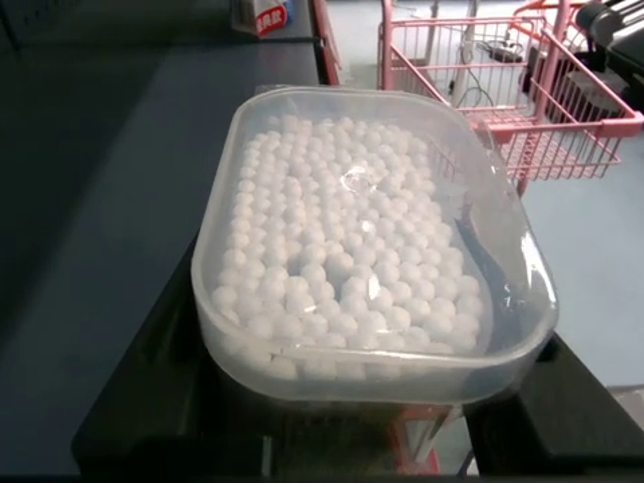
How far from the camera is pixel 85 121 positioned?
283mm

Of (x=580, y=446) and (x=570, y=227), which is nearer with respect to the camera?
(x=580, y=446)

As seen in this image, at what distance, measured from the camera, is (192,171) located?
0.24 meters

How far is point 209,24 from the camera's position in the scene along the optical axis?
17.67 inches

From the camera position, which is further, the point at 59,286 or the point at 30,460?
the point at 59,286

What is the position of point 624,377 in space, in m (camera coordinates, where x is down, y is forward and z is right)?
(0.340, 1.131, 0.752)

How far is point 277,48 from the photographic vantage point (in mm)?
410

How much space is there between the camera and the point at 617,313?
1.29 meters

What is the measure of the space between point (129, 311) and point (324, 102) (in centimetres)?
11.0

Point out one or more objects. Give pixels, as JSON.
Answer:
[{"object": "tub", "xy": [362, 230]}, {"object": "pink cart", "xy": [510, 81]}]

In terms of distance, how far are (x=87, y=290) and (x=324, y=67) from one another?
30.0 centimetres

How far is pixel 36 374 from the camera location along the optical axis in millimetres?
148

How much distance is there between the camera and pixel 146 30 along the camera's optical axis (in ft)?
1.42

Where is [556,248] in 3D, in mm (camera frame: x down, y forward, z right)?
(25, 1481, 763)

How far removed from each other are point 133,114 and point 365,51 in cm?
307.5

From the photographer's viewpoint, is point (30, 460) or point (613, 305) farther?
point (613, 305)

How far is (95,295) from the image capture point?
175 millimetres

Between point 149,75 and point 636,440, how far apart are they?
367 millimetres
